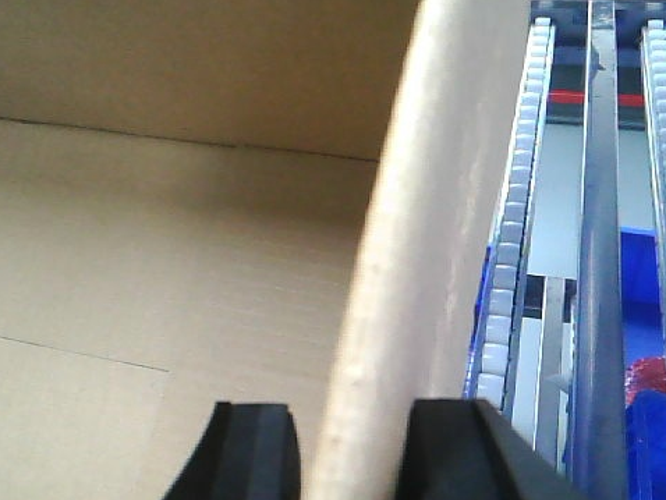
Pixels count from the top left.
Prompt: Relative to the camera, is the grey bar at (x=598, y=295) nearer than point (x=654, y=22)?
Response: yep

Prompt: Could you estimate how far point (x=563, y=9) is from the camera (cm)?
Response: 97.9 cm

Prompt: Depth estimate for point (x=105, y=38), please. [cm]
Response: 30.1 cm

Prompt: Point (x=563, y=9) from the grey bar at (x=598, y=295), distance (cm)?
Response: 53.3 cm

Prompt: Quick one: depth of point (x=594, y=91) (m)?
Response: 0.863 m

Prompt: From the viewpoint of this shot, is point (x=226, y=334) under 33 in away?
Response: yep

